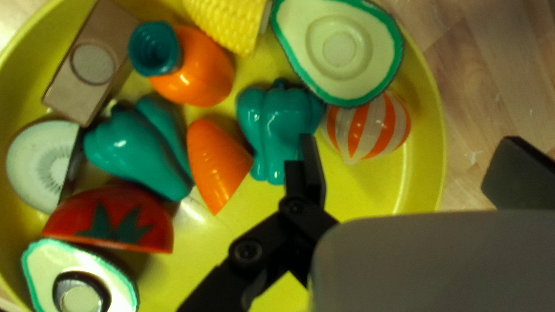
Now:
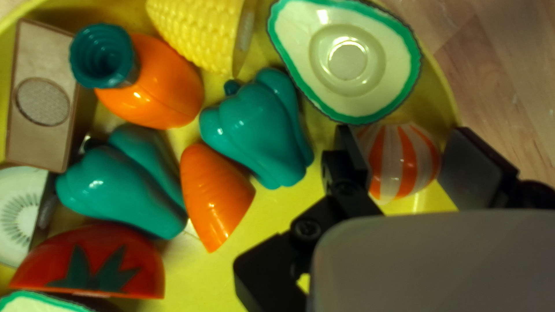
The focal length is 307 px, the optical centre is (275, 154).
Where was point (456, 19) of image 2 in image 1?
[445, 21]
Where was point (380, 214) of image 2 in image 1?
on the gripper
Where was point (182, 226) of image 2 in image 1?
[187, 191]
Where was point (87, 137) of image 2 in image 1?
[112, 102]
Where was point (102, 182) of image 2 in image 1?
[126, 142]
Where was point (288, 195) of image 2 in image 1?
hidden
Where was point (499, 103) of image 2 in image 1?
[482, 100]
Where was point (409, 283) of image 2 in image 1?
on the gripper
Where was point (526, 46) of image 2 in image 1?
[509, 49]
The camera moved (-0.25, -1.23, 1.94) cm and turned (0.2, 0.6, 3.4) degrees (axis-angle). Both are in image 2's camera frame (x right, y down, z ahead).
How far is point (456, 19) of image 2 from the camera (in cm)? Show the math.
In image 1: (445, 21)
Lens distortion: small
Corrected for the turn = (445, 21) rotated by (-0.2, -0.6, -3.4) degrees = (432, 13)
Shift in x = 432 - 456 = -24 px
Pixels from centre = 432 - 275 = 157 px
Depth = (focal length * move right - pixels from centre * move ahead) / shift = (307 * (-0.25) - 157 * 1.94) / (-24) = (-76.75 - 304.58) / (-24) = -381.33 / (-24) = 15.9 cm
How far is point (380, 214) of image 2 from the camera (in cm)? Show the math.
In image 1: it moves with the camera, so can't triangulate
Estimated depth: about 9.8 cm
